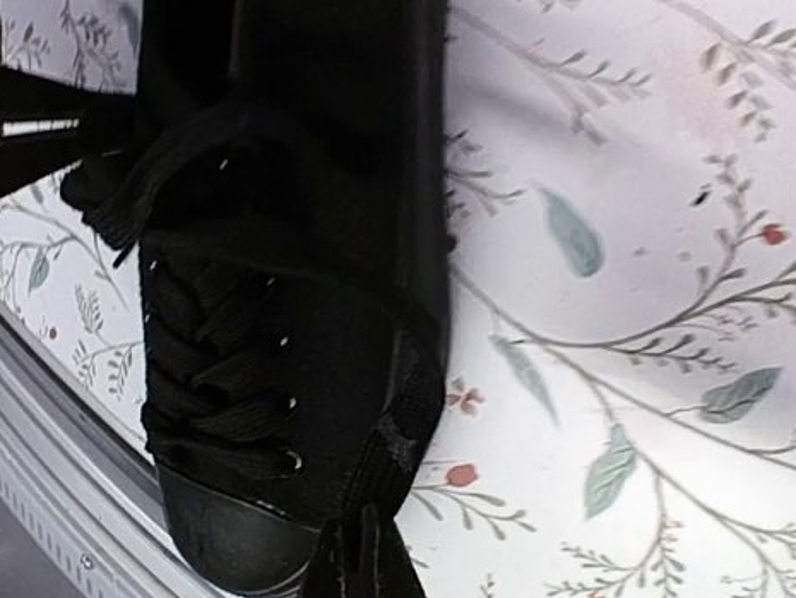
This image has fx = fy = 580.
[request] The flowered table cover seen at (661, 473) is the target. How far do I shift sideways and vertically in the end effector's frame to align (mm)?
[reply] Move 80 mm to the right and 24 mm down.
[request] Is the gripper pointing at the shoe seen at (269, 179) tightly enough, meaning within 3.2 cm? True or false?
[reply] false
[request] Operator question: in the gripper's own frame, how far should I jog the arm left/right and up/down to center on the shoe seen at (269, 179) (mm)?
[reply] To center the shoe seen at (269, 179) on the tool axis, the gripper moves 19 mm to the left and 47 mm up.
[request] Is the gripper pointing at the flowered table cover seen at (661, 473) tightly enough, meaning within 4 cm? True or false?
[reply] false
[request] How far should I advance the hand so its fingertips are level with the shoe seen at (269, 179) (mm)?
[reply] About 55 mm, forward only.
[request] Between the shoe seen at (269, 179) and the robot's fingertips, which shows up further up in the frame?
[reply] The shoe seen at (269, 179) is further up in the frame.
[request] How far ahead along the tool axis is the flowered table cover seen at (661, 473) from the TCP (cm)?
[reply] 3.1 cm from the fingertips.
